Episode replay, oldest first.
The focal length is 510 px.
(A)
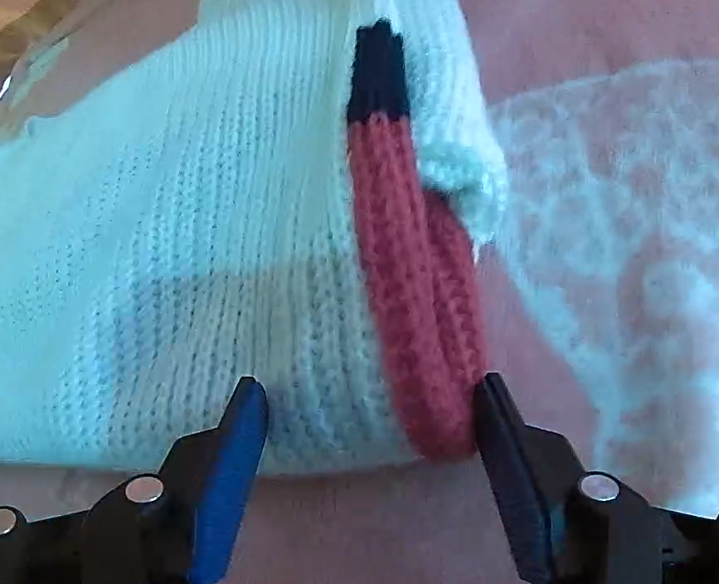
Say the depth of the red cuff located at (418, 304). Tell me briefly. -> Roughly 0.112 m.
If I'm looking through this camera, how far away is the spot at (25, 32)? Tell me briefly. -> About 0.454 m.
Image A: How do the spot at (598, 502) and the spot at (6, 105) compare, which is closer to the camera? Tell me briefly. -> The spot at (598, 502) is nearer.
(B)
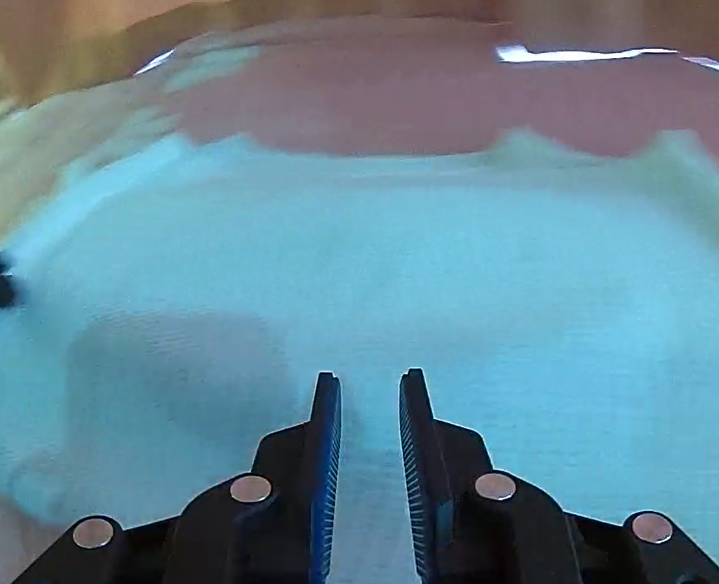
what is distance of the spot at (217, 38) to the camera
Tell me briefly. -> About 0.496 m.
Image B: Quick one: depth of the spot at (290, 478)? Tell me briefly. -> It's about 0.084 m away.
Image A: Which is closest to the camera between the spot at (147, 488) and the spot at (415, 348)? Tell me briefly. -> The spot at (147, 488) is nearer the lens.
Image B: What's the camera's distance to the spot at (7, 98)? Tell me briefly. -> 0.528 m, roughly.
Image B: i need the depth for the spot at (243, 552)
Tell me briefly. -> 0.066 m or so.
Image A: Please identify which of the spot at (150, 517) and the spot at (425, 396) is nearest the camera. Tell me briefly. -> Looks like the spot at (150, 517).
